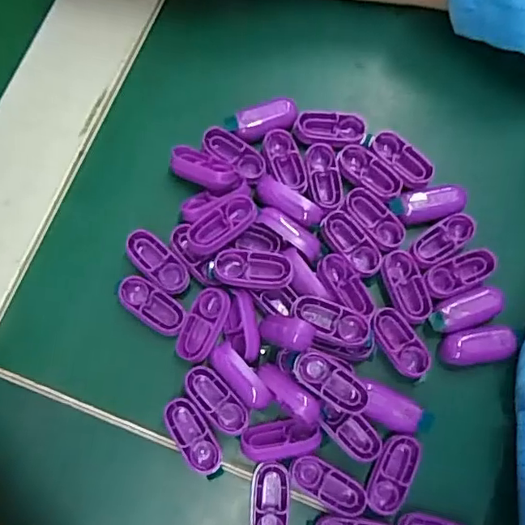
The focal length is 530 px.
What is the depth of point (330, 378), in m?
0.219
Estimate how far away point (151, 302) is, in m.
0.234
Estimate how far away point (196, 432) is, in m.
0.225
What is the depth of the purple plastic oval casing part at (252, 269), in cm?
23.4
